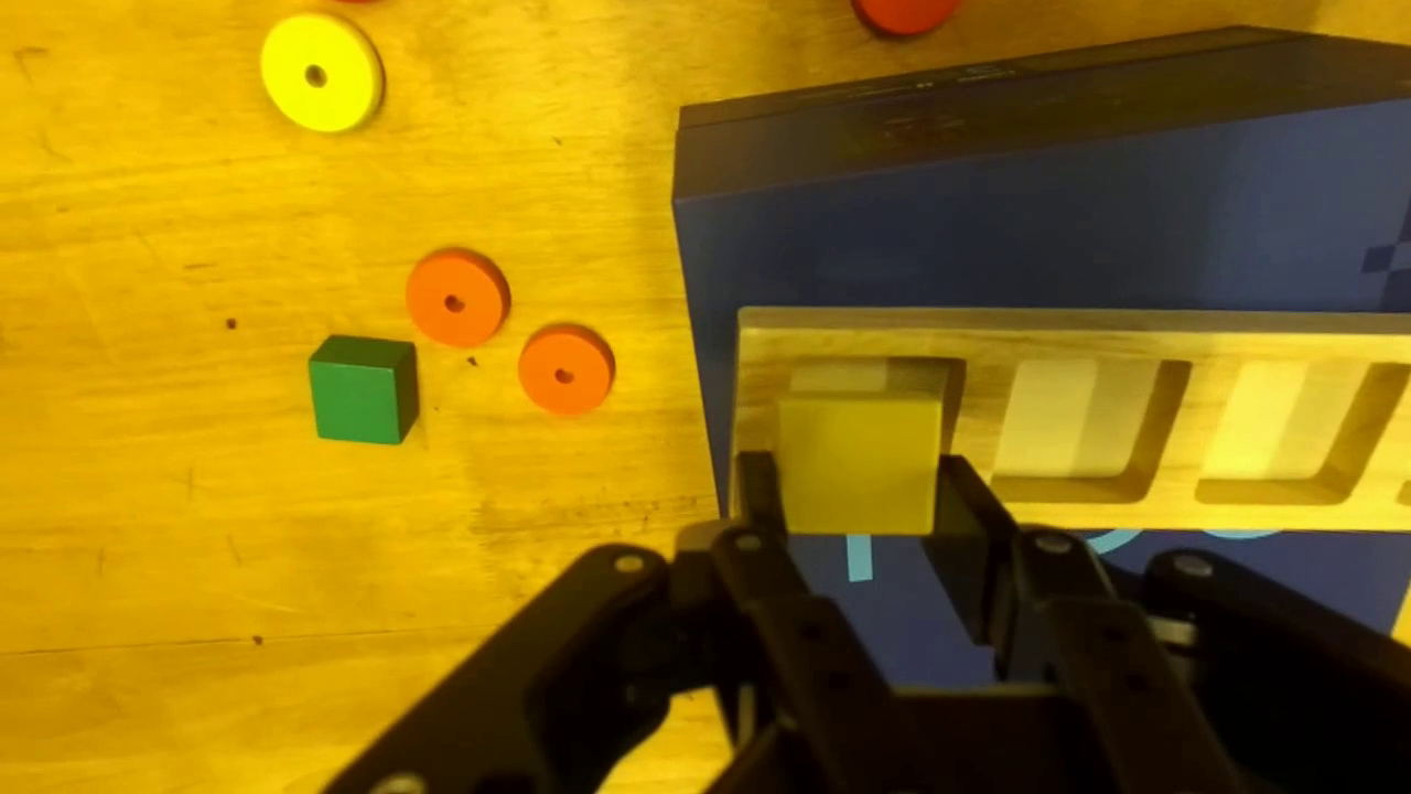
[request] In the frame, which way do you look from the yellow block at [860, 463] to find the blue box at [992, 233]: down or up? Answer in JSON.
[reply] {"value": "up"}
[request] Express, in the camera's frame, the shift needed to bring the wooden tray at [882, 323] to the location of the yellow block at [860, 463]: left/right, up/down, forward/back. Use meters. Round it. Count left and down and forward as positive. Answer in JSON.
[reply] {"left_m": 0.01, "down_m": 0.03, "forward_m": -0.02}
[request] Can you confirm whether the yellow block at [860, 463] is wider than 0.08 metres? Answer in JSON.
[reply] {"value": false}
